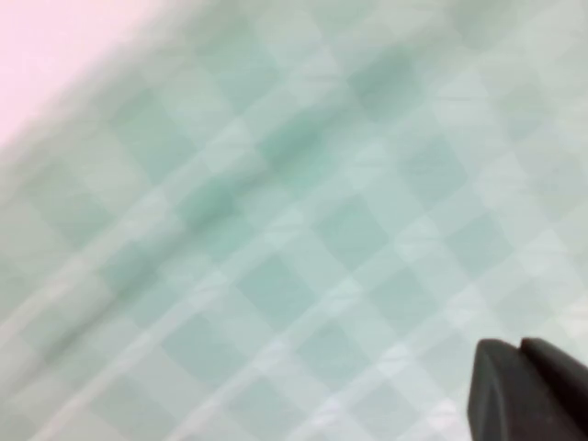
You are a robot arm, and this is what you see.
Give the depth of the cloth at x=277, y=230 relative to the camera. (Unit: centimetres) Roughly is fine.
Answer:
25 centimetres
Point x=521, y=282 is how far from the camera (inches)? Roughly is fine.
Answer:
11 inches
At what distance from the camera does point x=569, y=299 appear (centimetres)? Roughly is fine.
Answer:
29 centimetres
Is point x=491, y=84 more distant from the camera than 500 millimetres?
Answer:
No
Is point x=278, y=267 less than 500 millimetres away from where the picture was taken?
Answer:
Yes
